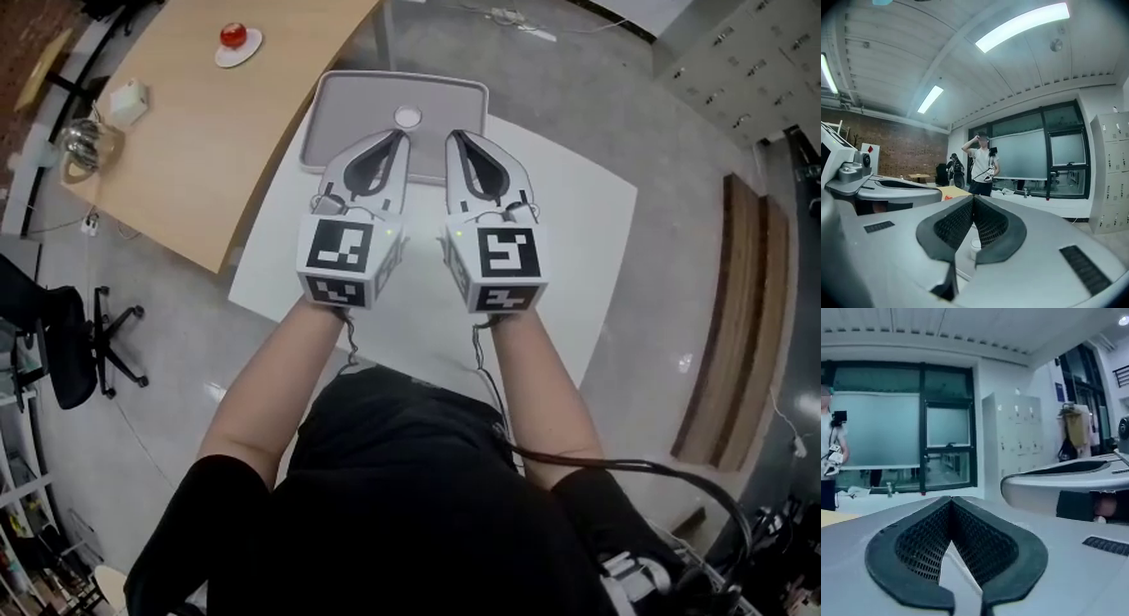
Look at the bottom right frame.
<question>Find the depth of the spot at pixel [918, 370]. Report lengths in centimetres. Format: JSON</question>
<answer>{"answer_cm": 214}</answer>
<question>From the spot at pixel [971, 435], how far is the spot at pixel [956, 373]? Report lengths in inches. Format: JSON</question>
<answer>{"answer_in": 47}</answer>
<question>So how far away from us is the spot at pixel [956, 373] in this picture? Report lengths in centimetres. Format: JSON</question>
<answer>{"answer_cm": 243}</answer>
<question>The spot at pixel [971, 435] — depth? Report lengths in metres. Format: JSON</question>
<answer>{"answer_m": 2.61}</answer>
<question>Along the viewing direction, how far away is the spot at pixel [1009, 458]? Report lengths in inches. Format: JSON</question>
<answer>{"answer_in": 82}</answer>
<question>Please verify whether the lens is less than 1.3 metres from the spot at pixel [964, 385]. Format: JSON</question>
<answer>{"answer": false}</answer>
